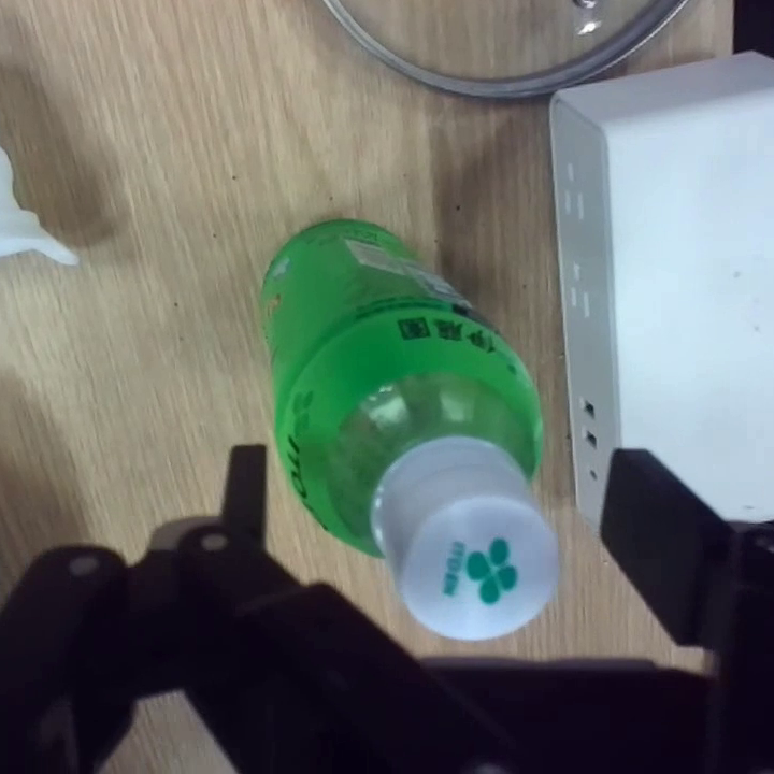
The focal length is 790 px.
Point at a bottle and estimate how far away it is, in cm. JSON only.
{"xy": [407, 399], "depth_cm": 17.2}
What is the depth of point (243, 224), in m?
0.33
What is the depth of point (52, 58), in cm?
30.7
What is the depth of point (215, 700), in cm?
11.6
